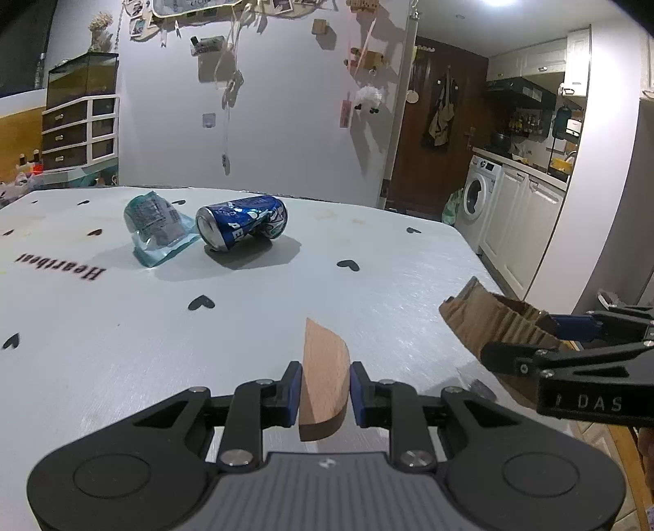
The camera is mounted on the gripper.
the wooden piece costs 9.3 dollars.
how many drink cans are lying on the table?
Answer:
there is one can on the table.
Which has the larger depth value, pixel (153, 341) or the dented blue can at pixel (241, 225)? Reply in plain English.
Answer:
Seen from the camera, of pixel (153, 341) and the dented blue can at pixel (241, 225) the further one is the dented blue can at pixel (241, 225).
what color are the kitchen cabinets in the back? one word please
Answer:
white
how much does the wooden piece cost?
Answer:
it costs 9.3 dollars.
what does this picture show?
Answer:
a gripper is holding a wooden piece over a white table with a can and a crumpled packet on it, and there's a kitchen area in the background.
